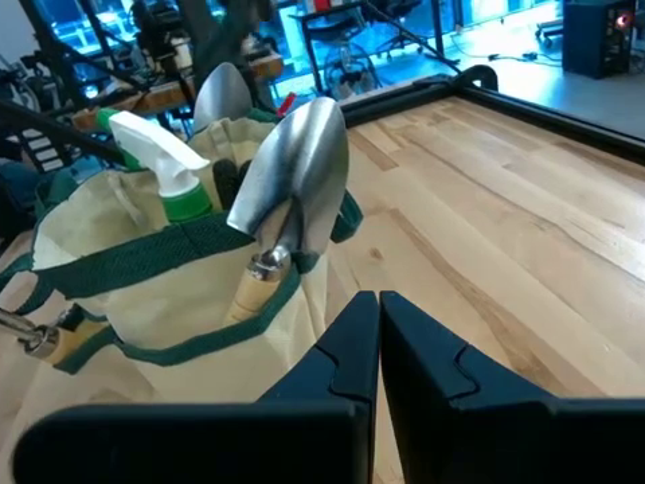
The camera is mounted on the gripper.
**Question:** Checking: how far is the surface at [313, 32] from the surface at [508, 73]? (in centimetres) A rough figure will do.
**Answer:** That's roughly 170 cm.

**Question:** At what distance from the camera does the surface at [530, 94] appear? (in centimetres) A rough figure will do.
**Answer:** The camera is 310 cm from the surface at [530, 94].

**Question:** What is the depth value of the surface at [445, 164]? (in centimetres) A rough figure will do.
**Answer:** Estimated at 52 cm.

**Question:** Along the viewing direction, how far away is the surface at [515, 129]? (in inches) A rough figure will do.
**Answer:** The depth is 22 in.

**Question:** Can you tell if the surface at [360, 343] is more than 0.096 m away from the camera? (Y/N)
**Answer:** N

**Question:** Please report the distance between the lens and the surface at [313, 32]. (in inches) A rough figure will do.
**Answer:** 146 in, roughly.

